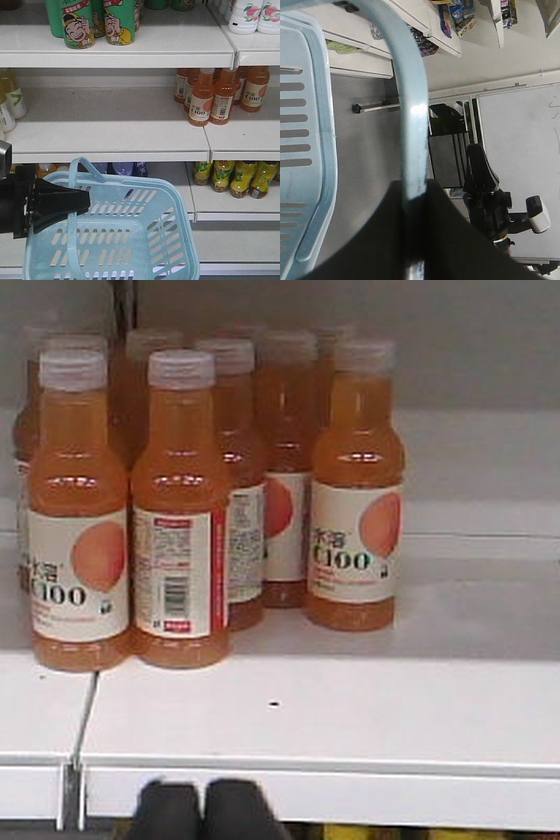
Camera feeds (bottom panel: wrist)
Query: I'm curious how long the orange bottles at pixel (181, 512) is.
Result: My estimate is 20.0 centimetres.
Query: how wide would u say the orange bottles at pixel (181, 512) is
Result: It measures about 5.7 centimetres.
